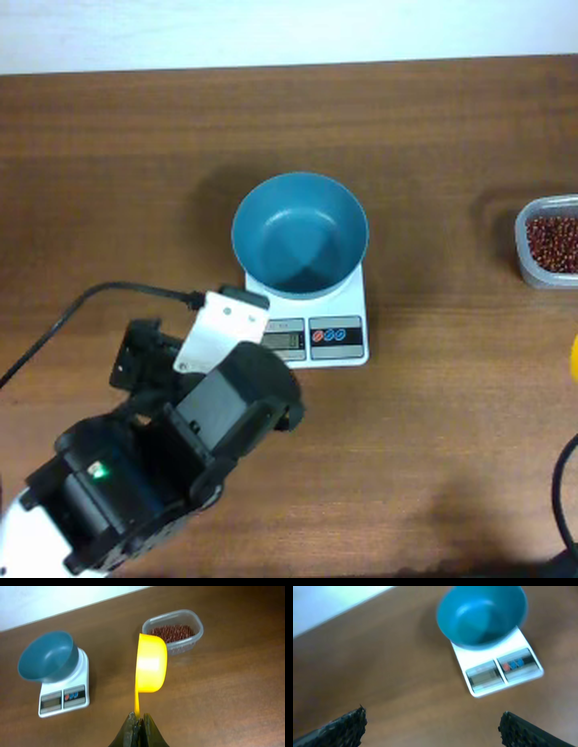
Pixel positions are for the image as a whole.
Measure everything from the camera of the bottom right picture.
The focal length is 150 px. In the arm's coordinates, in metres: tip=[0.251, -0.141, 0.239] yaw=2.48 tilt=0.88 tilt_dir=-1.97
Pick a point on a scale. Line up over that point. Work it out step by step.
Scale: pixel (502, 671)
Going straight down, the gripper lands at: (469, 723)
Gap right in the image ≈ 0.080 m
Gap up in the image ≈ 0.104 m
Image right, in the arm's axes = (cos(yaw), sin(yaw)) = (cos(2.48), sin(2.48)) = (-0.789, 0.614)
Image up, in the arm's axes = (-sin(yaw), cos(yaw)) = (-0.614, -0.789)
Move = gap right × image right + gap up × image up = 0.080 × (-0.789, 0.614) + 0.104 × (-0.614, -0.789) = (-0.127, -0.033) m
Goal = tip + move = (0.251, -0.141) + (-0.127, -0.033) = (0.124, -0.174) m
Length of the move = √((-0.127)² + (-0.033)²) = 0.131 m
Lined up before the move (within 0.02 m)? 0.131 ≥ 0.02, so no
